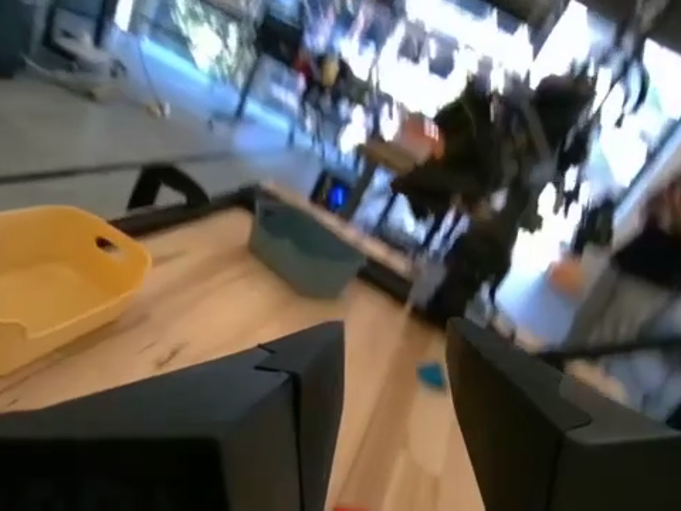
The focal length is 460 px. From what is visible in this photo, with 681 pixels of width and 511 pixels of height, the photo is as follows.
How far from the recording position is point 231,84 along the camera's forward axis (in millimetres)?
4279

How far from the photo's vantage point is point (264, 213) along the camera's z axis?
0.638m

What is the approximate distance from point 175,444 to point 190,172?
10.493ft

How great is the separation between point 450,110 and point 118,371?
15.36 inches

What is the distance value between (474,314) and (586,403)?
2.214 feet

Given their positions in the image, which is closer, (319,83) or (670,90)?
(670,90)

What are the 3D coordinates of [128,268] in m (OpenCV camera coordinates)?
(-0.182, 0.012, 0.397)

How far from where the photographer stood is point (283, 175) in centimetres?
382.9

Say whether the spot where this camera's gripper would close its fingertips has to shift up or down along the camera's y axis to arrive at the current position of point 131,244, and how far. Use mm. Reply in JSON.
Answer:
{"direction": "up", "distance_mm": 29}

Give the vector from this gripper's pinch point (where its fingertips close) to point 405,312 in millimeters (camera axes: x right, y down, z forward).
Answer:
(82, 65, 566)

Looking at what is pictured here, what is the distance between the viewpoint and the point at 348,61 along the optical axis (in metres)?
4.004

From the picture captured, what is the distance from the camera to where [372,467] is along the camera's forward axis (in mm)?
385

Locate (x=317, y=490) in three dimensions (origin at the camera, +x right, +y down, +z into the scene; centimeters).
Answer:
(-0.4, 3.9, 7.5)

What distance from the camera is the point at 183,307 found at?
0.456 m

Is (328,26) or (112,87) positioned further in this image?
(328,26)

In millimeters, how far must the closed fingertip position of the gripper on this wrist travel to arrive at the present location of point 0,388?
307

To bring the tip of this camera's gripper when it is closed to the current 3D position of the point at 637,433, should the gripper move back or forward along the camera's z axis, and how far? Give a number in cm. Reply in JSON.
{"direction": "back", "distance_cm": 5.5}

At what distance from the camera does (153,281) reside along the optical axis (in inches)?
18.46

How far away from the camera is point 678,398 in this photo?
630 mm

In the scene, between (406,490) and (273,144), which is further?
(273,144)

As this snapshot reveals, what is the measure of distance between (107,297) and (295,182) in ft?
11.412

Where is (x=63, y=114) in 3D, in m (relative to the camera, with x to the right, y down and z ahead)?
(-1.742, -0.886, 2.918)

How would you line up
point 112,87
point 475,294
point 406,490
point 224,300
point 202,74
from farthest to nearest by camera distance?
point 202,74, point 112,87, point 475,294, point 224,300, point 406,490

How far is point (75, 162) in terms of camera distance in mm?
2452

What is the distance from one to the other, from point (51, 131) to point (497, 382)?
3140 millimetres

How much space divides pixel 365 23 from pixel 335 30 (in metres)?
0.265

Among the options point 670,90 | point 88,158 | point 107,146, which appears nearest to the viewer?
point 88,158
